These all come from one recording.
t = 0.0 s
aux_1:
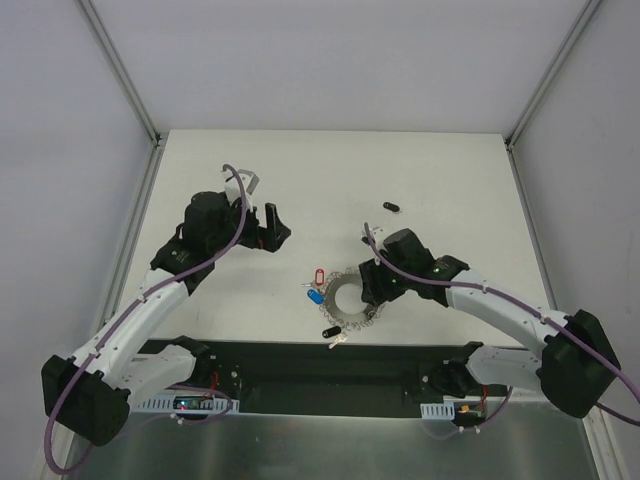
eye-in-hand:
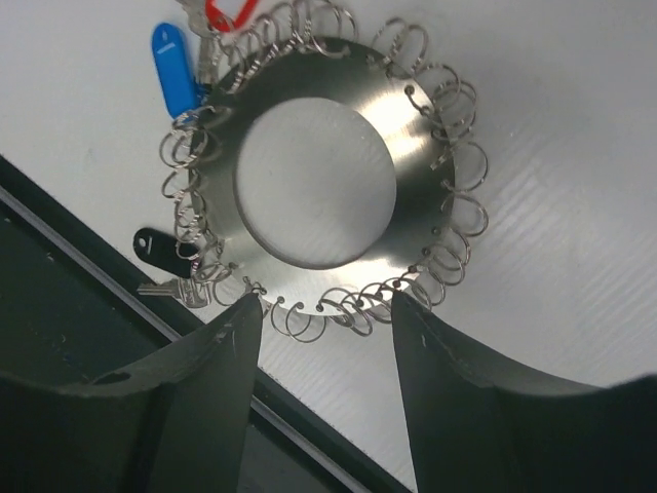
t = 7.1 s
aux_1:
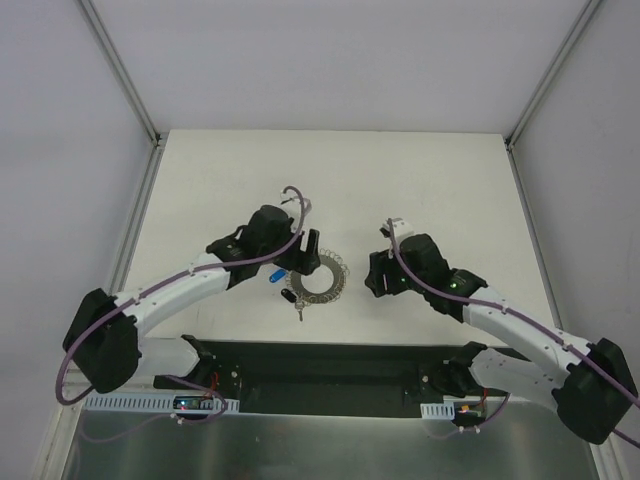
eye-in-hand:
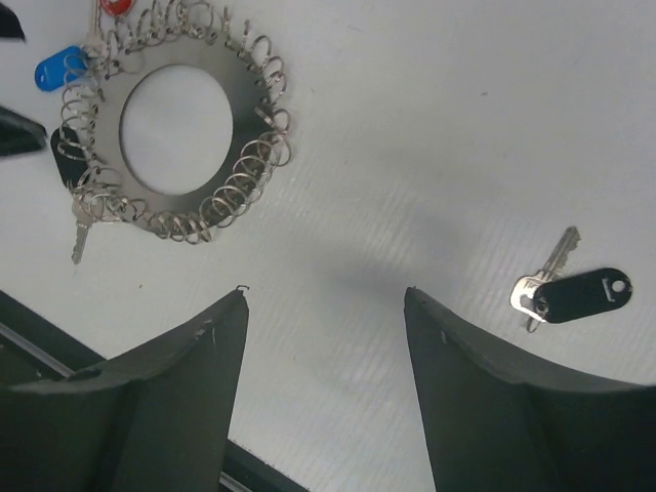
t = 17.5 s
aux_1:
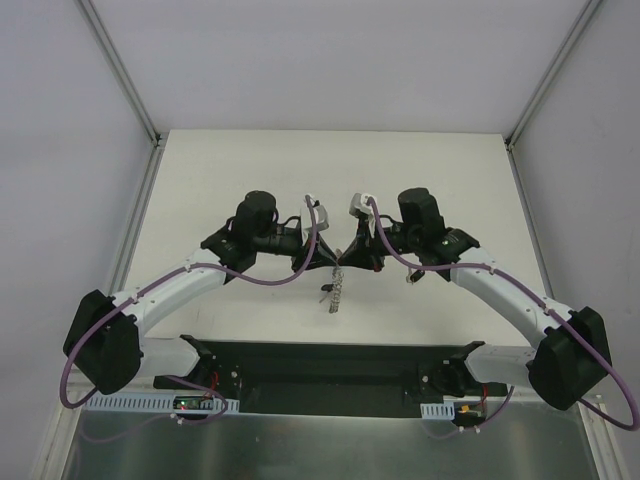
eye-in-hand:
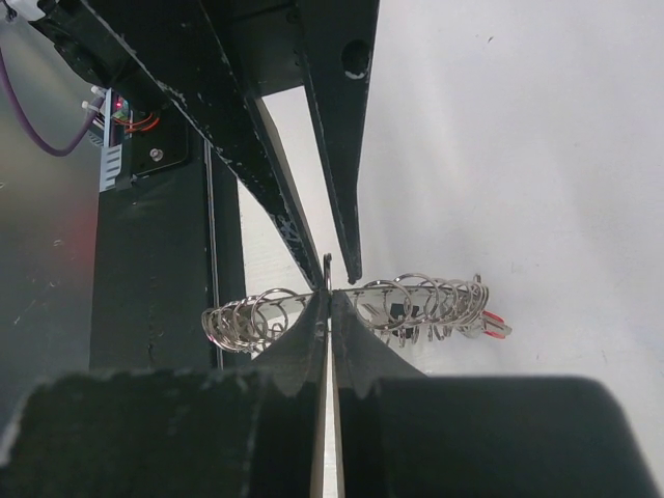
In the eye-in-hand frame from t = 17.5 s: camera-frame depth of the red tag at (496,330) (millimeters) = 304
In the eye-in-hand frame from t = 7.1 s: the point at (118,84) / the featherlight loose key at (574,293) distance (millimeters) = 313
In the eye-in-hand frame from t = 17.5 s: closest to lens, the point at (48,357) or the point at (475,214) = point at (475,214)
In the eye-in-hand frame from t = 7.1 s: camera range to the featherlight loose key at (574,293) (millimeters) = 208
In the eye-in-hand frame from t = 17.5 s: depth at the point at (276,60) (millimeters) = 93
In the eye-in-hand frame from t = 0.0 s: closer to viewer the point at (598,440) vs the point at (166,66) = point at (598,440)
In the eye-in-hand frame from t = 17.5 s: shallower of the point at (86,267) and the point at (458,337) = point at (458,337)
